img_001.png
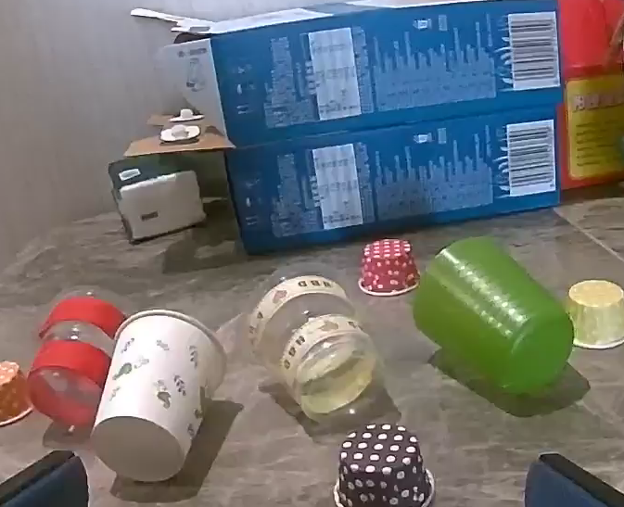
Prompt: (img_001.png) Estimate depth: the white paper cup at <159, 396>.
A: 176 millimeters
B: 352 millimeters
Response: B

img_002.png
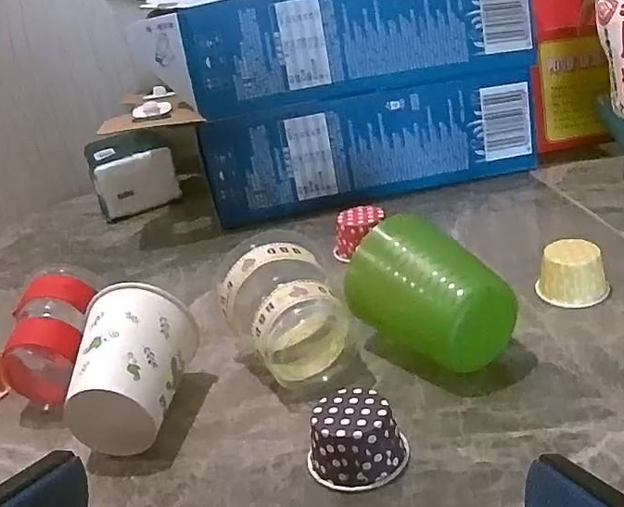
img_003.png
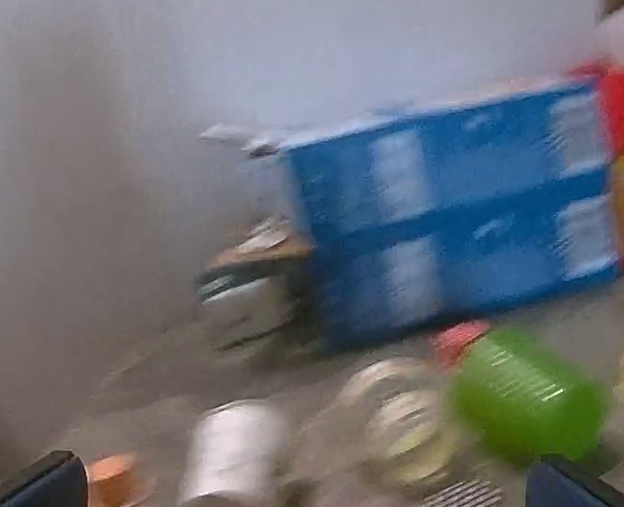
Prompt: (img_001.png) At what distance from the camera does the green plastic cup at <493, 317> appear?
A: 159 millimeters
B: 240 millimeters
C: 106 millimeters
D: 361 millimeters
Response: D

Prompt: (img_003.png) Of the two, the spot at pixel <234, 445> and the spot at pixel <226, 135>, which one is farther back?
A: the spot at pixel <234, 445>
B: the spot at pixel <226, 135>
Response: B

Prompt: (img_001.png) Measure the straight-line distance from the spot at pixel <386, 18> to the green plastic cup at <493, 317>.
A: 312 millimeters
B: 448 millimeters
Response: A

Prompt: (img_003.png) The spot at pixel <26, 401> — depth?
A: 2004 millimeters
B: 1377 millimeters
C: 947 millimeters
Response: C

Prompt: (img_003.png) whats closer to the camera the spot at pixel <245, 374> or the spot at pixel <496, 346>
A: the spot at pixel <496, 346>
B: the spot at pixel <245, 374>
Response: A

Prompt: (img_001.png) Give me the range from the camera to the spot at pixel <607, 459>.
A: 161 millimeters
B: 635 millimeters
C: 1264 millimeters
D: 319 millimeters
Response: D

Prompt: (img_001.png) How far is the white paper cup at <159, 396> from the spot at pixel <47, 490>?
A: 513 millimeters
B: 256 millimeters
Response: B

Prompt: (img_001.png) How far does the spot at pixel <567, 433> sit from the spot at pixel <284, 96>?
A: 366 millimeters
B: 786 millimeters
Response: A

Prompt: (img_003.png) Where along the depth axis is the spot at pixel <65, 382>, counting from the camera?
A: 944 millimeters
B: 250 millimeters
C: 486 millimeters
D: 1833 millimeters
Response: A

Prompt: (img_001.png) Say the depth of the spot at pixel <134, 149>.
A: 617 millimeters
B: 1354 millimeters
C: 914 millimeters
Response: A

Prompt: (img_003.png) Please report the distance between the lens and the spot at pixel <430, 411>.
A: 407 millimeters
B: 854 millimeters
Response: A

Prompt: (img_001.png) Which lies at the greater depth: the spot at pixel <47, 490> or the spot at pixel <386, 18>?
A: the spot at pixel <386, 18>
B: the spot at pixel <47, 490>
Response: A

